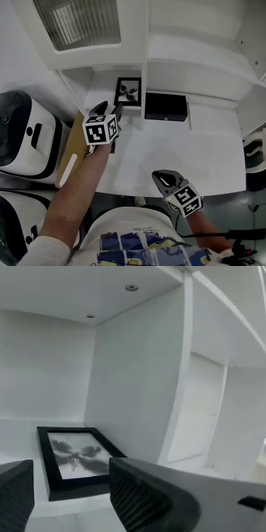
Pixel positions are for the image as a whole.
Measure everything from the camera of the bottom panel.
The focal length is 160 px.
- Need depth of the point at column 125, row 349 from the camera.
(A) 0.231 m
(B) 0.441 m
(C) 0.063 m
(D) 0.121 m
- (A)
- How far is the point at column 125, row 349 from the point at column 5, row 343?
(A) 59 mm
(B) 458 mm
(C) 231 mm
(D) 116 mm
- (C)
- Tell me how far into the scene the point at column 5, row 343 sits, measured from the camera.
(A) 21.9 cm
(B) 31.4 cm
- (A)
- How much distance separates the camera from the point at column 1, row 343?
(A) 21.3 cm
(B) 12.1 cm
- (A)
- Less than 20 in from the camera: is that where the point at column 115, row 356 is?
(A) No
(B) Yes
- (B)
